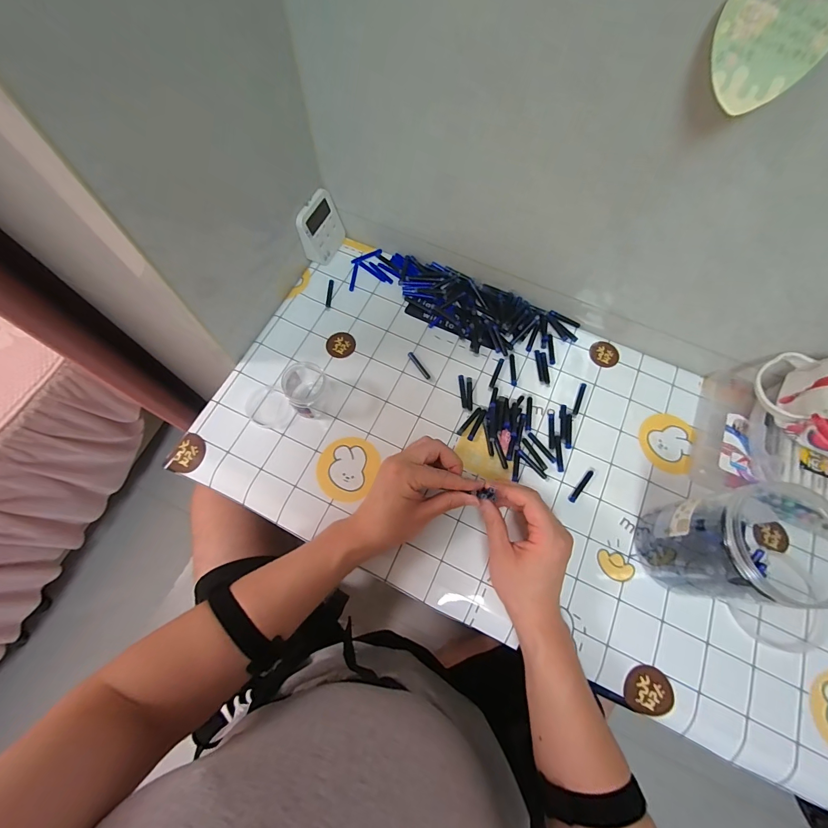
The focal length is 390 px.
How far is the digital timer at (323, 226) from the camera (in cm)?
55.9
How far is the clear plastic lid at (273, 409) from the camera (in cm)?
49.2
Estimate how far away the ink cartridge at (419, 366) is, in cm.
52.3
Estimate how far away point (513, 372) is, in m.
0.52
